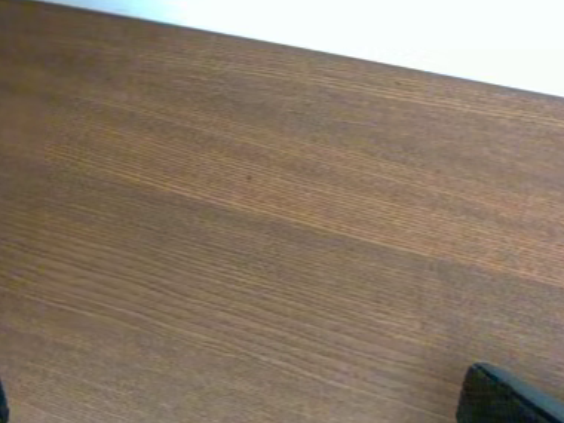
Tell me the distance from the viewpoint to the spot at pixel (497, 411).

About 8.5 centimeters from the camera.

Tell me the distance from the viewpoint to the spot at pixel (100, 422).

About 32.2 centimeters from the camera.

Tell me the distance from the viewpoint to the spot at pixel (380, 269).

About 35.6 centimeters from the camera.

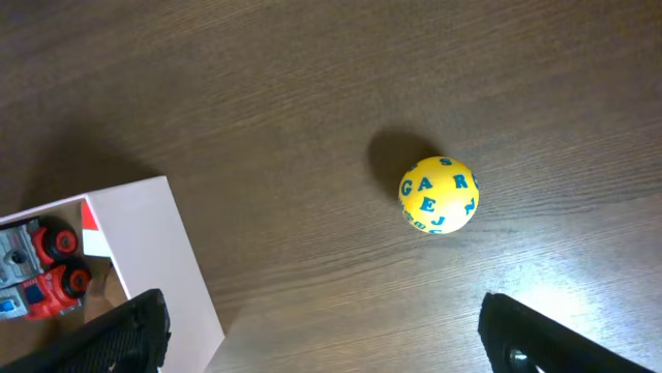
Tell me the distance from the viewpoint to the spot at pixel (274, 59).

About 31.6 centimeters from the camera.

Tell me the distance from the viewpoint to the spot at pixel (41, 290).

About 30.7 centimeters from the camera.

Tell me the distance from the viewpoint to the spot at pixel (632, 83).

About 29.8 centimeters from the camera.

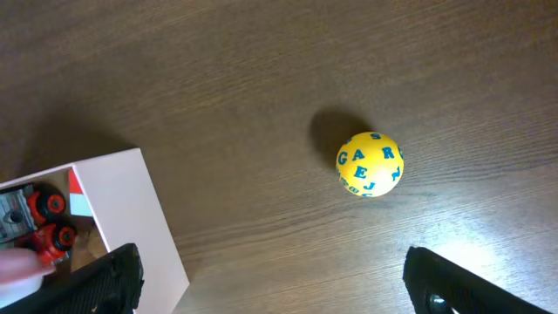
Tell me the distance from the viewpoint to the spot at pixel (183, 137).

About 33.5 centimeters from the camera.

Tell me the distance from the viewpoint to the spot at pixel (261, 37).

About 31.2 centimeters from the camera.

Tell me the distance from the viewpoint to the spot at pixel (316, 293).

About 35.3 centimeters from the camera.

